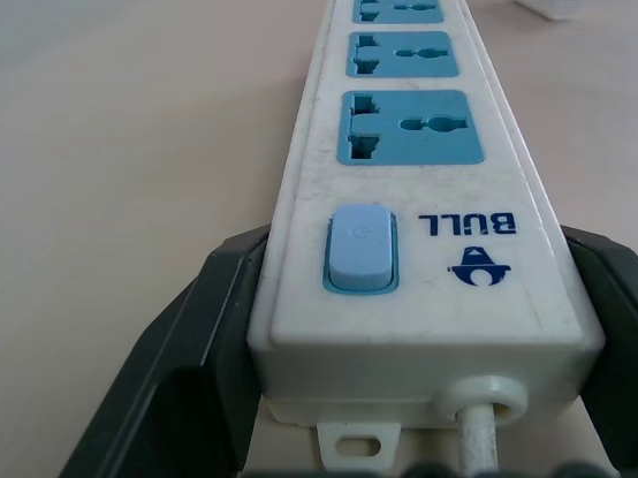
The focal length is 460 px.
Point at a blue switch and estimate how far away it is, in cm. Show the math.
Position in the image: (361, 248)
Endpoints: (326, 248), (395, 248)
Apparent span = 395 - 326 = 69 px
Physical span ~ 1.2 cm
Distance from the camera = focal length * physical span / apparent span = 460 * 1.2 / 69 = 8.0 cm
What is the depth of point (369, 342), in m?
0.07
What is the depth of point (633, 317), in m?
0.06
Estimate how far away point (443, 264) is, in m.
0.08
